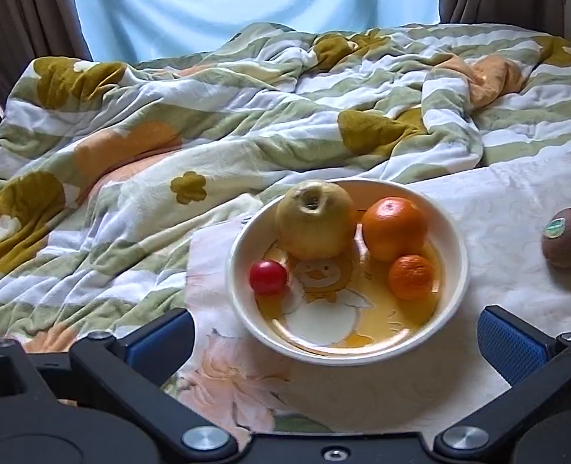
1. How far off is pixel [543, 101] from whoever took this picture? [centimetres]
83.9 cm
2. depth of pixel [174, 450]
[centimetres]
6.2 cm
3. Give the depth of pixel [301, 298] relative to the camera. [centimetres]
36.0 cm
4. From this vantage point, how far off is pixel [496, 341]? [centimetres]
11.9 cm
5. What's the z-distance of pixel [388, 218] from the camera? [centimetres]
34.7 cm
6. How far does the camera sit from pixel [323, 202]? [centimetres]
35.5 cm
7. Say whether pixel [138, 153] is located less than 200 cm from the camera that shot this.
yep
